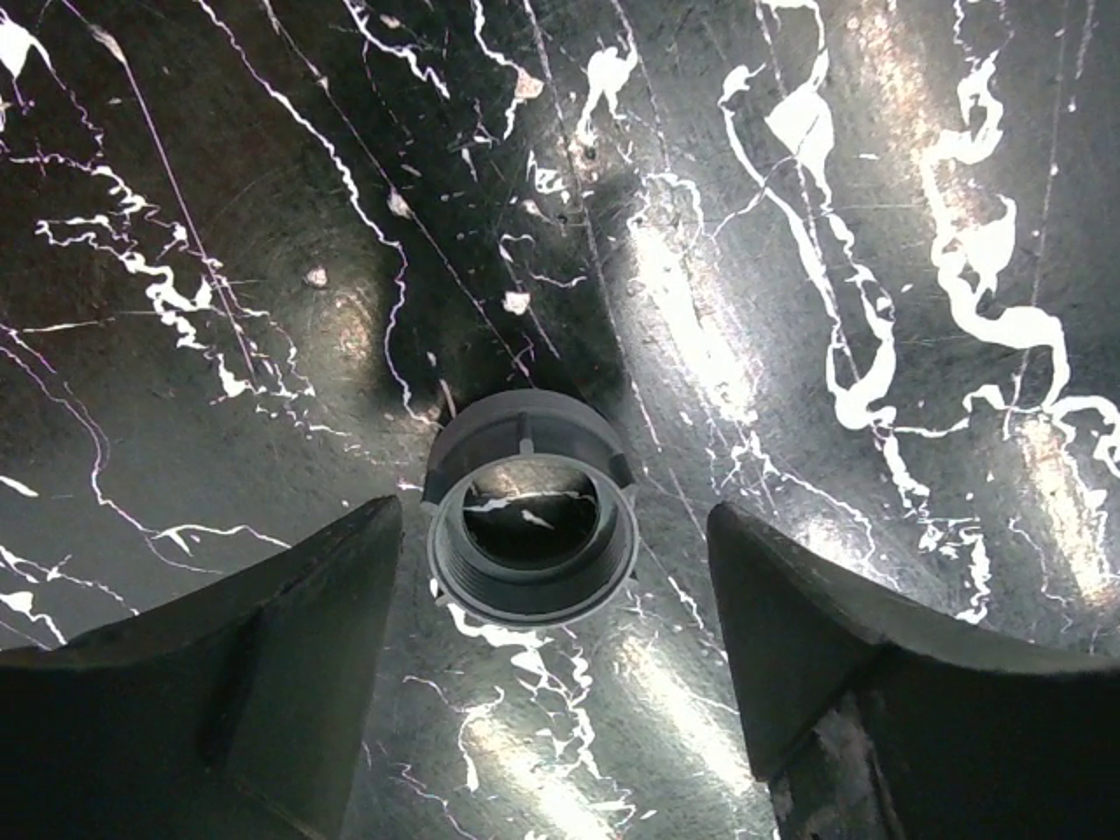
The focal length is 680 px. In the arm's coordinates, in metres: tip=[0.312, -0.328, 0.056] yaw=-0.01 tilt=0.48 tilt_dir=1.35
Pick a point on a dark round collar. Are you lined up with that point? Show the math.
Dark round collar: pixel (531, 525)
Where the gripper would land: (539, 436)
Offset right in the image ≈ -0.002 m
Offset up in the image ≈ -0.029 m
Image right, in the arm's axes = (cos(yaw), sin(yaw)) = (cos(-0.01), sin(-0.01)) = (1.000, -0.010)
Image up, in the arm's axes = (-sin(yaw), cos(yaw)) = (0.010, 1.000)
Move = offset right × image right + offset up × image up = -0.002 × (1.000, -0.010) + (-0.029) × (0.010, 1.000) = (-0.002, -0.029) m
New position = tip + move = (0.312, -0.328) + (-0.002, -0.029) = (0.310, -0.357) m
Distance to move = √((-0.002)² + (-0.029)²) = 0.029 m
Lined up (within 0.02 m)? 0.029 ≥ 0.02, so no
